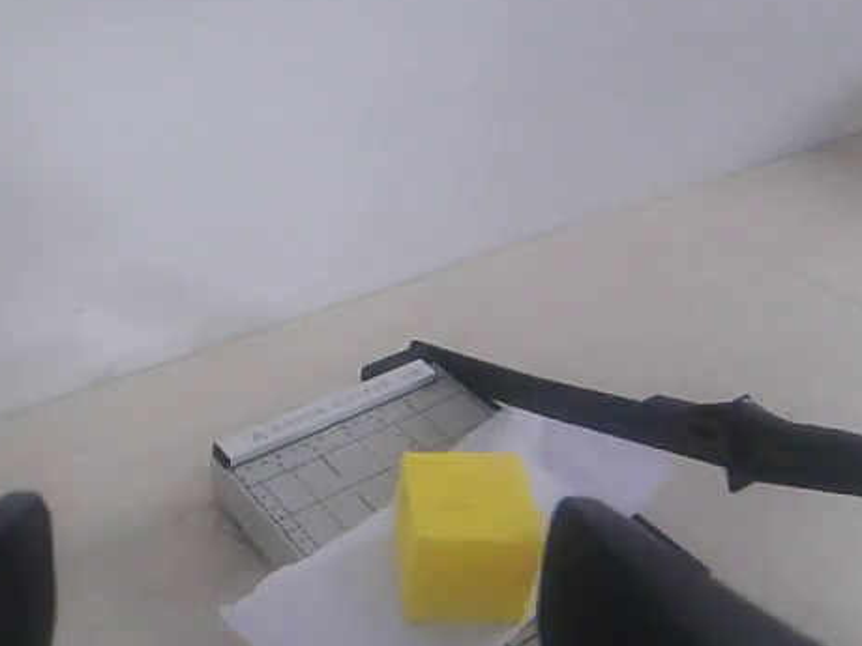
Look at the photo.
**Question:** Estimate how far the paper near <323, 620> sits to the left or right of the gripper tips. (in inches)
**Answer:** 0.6 in to the right

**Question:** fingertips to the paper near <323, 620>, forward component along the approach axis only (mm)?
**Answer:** 277 mm

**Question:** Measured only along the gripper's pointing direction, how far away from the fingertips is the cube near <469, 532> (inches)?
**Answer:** 10.5 in

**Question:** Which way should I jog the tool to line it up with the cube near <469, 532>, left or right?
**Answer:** Right

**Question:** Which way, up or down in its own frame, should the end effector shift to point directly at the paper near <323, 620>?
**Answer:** Down

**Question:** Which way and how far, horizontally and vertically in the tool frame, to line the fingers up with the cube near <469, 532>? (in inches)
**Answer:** 3.3 in to the right; 6.3 in down

